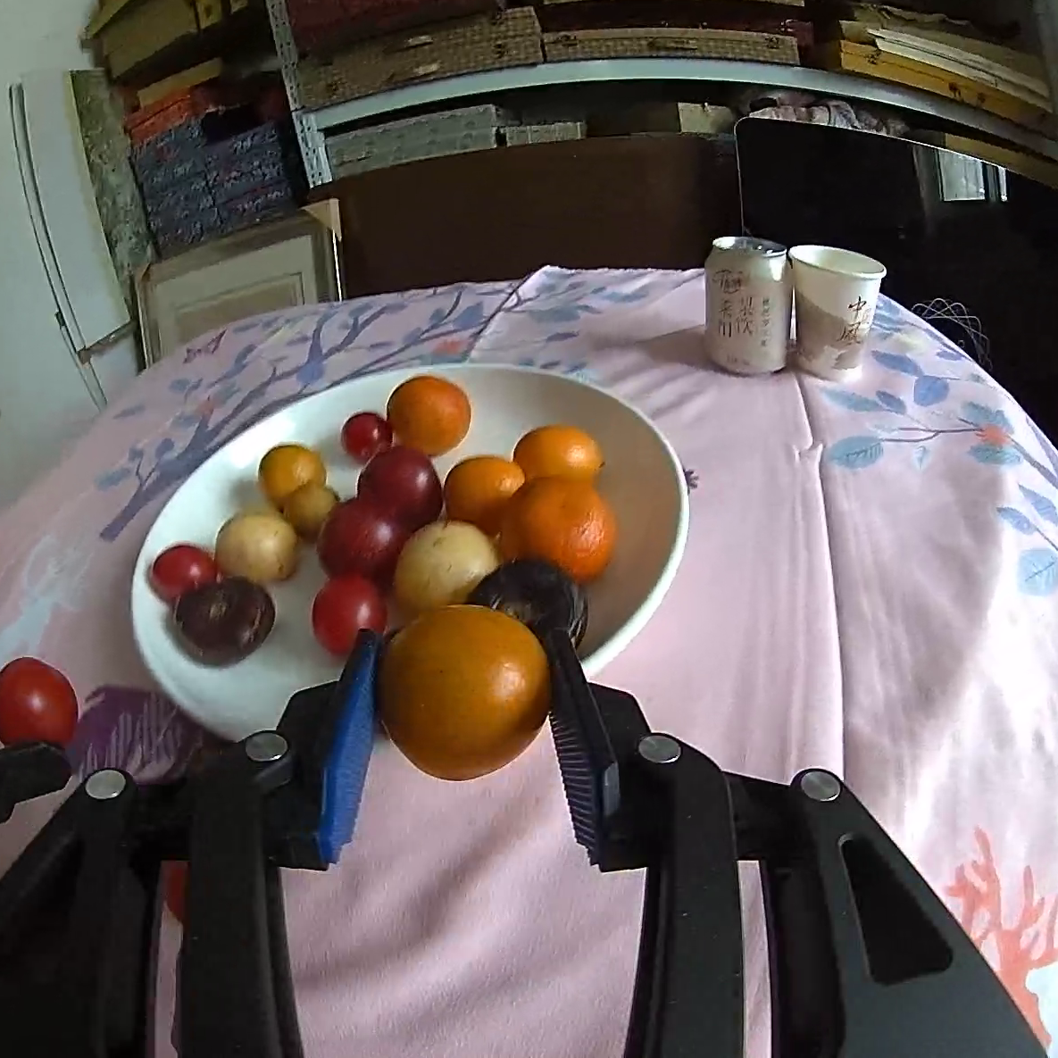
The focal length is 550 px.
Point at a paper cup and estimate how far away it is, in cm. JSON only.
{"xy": [835, 309], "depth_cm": 28.7}
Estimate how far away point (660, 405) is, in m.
0.331
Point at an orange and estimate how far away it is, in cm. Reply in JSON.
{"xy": [464, 688], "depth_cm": 10.0}
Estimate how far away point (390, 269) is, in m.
1.153
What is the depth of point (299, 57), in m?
0.885
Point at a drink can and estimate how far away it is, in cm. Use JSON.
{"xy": [748, 304], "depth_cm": 31.5}
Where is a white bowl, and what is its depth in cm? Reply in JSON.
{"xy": [650, 452], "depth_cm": 24.2}
